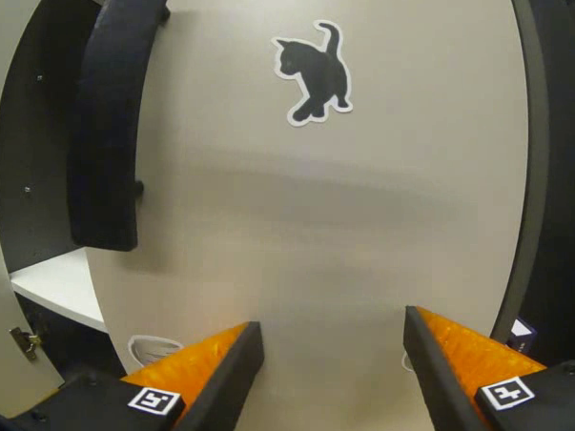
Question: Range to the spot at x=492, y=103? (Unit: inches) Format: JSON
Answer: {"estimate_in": 5.4}

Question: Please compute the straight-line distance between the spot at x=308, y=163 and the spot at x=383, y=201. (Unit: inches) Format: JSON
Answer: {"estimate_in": 1.8}

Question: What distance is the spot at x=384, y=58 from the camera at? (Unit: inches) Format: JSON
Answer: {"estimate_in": 5.2}

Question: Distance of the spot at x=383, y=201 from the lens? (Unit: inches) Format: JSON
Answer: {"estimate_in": 5.9}

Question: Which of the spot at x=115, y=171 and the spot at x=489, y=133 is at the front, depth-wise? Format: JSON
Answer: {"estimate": "spot at x=115, y=171"}

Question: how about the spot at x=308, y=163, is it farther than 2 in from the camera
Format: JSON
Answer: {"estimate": true}

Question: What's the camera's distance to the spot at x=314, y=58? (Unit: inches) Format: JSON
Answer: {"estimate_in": 5.2}

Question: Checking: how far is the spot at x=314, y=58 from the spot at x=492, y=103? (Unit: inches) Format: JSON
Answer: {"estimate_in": 4.3}

